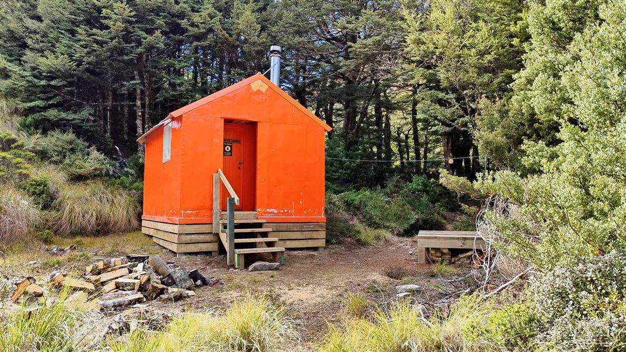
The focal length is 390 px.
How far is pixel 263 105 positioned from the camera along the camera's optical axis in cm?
784

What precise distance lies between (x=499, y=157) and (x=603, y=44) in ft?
10.1

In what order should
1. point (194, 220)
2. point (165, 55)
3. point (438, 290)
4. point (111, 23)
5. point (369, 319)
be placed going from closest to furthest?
point (369, 319) → point (438, 290) → point (194, 220) → point (111, 23) → point (165, 55)

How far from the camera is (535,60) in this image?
555cm

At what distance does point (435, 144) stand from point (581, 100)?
16.9 metres

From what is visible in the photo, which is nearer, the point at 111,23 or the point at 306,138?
the point at 306,138

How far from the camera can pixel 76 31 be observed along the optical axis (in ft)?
46.3

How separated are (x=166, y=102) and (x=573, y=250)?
1556 centimetres

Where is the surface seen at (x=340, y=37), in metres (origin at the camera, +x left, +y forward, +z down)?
(-1.14, 16.52, -5.82)

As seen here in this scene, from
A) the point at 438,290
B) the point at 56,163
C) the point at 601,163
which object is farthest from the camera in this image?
the point at 56,163

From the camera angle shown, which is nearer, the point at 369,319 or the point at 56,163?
the point at 369,319

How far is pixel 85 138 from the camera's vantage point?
1335cm

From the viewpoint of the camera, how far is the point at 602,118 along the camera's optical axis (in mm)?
3029

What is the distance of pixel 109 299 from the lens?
4.13 meters

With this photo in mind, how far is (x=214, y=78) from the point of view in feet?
55.7

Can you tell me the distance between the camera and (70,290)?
4086 millimetres

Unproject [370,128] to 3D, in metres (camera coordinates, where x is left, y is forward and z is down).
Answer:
(-2.53, 17.45, -2.12)

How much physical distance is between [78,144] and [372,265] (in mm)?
9960

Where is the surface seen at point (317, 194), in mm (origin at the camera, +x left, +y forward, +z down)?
(-93, 8281, 389)

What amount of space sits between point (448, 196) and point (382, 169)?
2999mm

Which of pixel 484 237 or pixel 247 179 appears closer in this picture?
pixel 484 237

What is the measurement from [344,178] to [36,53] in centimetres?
1132

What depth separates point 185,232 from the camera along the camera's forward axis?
691 cm
